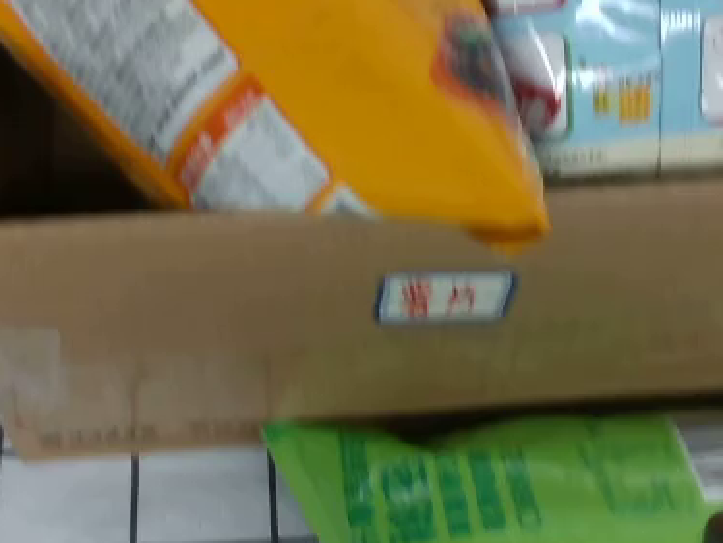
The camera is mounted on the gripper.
Q1. Give the depth of point (607, 404) relative to the camera.
A1. 38.7 cm

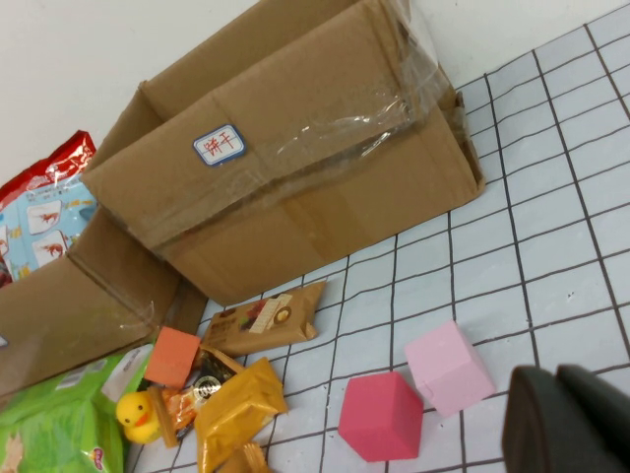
Q2. Give the depth of the pink cube at (448, 368) relative to the camera.
A2. 34.2 cm

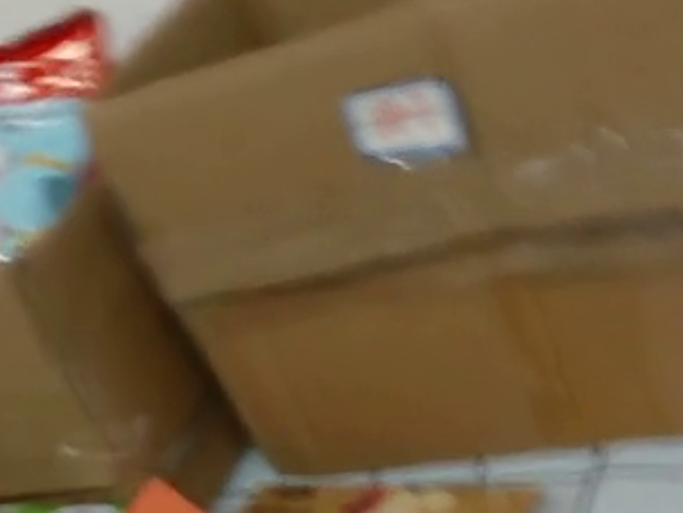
Q3. Give the depth of point (647, 480) relative to the camera.
A3. 50.5 cm

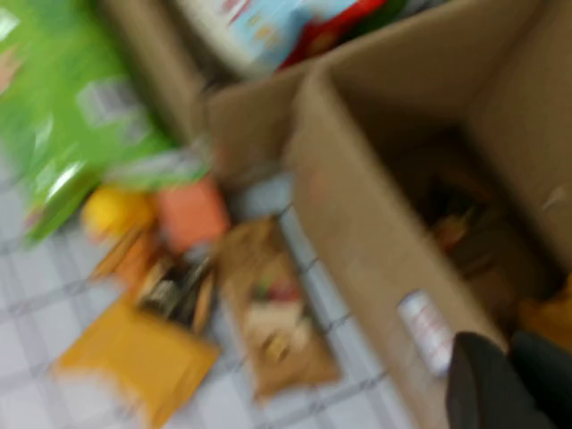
Q4. Give the depth of point (55, 329) relative to the camera.
A4. 37.9 cm

